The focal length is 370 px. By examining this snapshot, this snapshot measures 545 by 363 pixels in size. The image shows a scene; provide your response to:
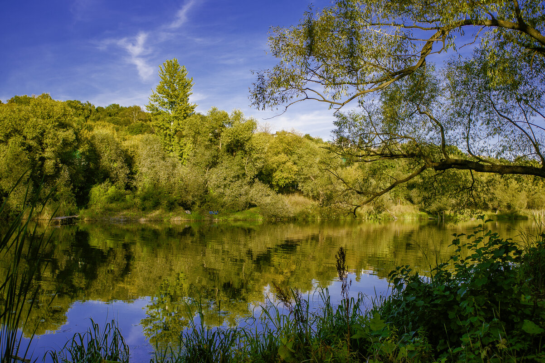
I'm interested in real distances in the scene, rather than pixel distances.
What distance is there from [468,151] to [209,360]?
8.53m

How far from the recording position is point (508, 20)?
7184 millimetres

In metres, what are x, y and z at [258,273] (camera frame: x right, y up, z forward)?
(-0.47, -3.02, 12.07)

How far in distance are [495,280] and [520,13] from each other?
586cm

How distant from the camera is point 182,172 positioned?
101ft

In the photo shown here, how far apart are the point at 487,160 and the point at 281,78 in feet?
18.4

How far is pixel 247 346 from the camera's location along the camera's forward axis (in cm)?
479

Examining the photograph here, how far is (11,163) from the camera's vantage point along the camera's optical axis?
23312 mm

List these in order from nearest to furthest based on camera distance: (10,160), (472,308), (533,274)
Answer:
(472,308)
(533,274)
(10,160)

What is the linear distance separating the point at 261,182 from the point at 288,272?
2277cm

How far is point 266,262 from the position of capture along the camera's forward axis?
1394 cm

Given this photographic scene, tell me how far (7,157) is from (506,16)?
26632 millimetres

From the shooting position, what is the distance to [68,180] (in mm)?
26031

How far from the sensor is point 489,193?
33.4 ft

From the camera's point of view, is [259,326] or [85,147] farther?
[85,147]

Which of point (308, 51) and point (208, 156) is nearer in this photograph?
point (308, 51)

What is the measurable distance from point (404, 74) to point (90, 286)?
9.50 m

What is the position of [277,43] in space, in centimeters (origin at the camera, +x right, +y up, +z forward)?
(11, 310, 826)

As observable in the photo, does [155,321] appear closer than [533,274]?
No

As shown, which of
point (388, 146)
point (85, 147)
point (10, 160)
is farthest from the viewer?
point (85, 147)

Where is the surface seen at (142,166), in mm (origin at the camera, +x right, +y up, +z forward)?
(-10937, 1222, 31016)

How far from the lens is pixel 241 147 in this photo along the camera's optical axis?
3588 cm

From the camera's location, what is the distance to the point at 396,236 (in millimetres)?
22719
